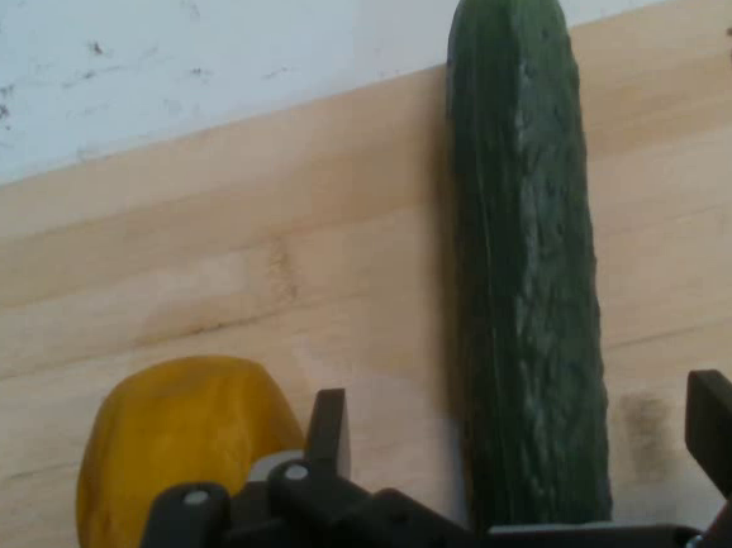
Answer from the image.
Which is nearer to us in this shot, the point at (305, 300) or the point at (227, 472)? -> The point at (227, 472)
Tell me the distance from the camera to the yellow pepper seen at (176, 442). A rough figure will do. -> 18 centimetres
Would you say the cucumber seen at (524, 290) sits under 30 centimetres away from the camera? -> Yes
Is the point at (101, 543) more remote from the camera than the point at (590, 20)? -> No
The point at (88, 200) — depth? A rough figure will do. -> 26 centimetres
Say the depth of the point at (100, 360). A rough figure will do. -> 25 centimetres
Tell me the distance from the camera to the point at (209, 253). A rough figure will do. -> 25 centimetres
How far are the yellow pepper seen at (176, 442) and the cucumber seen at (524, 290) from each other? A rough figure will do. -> 9 centimetres
